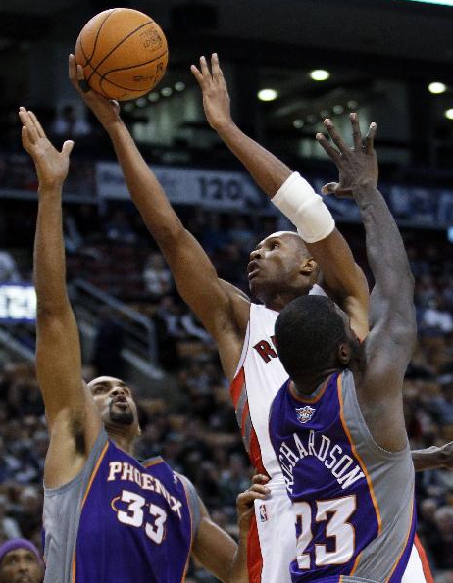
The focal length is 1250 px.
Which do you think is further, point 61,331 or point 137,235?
point 137,235

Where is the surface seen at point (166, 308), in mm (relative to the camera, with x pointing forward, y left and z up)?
(16984, 818, -226)

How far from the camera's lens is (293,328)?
3547mm

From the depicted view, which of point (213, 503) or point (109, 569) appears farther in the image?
point (213, 503)

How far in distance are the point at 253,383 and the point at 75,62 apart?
1.46m

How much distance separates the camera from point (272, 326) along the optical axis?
4.59 metres

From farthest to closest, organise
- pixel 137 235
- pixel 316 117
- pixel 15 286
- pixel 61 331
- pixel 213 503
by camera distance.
pixel 316 117, pixel 137 235, pixel 15 286, pixel 213 503, pixel 61 331

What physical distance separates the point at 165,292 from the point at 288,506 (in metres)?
13.7

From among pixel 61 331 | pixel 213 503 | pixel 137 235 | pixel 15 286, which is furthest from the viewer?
pixel 137 235

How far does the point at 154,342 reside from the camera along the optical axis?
16.8 m

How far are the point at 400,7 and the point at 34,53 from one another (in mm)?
6871

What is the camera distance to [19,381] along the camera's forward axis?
43.9ft

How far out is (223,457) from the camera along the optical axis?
13.4 metres

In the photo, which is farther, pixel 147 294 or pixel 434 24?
pixel 434 24

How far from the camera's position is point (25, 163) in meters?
20.1

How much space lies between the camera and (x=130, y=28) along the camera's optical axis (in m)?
5.05

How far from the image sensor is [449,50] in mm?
25217

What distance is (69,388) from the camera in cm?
411

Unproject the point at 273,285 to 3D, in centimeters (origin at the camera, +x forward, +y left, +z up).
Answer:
(469, -17, 2)

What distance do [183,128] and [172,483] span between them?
20714 mm

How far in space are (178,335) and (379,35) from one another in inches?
387

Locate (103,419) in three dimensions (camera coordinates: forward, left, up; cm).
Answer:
(471, 46, -48)

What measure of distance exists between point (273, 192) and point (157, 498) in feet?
3.80
